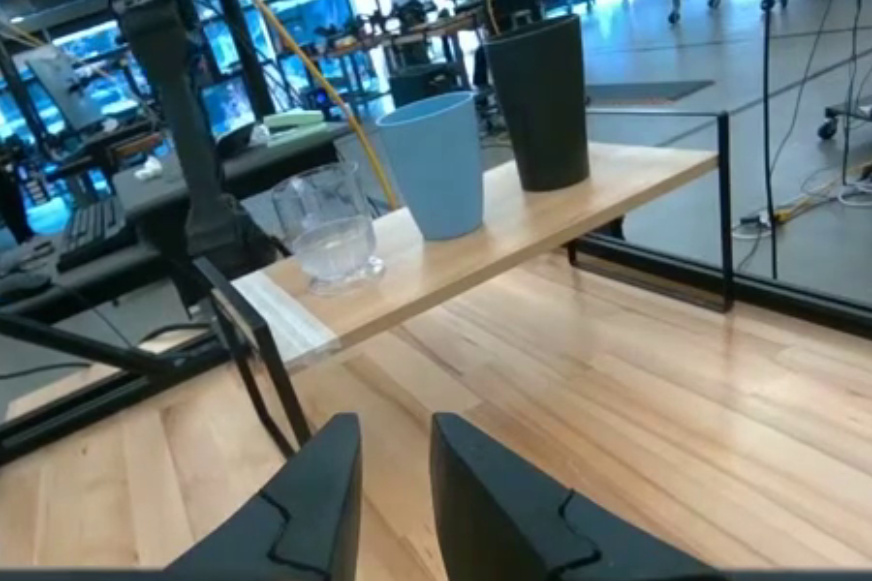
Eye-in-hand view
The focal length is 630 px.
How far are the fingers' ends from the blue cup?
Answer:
40.5 centimeters
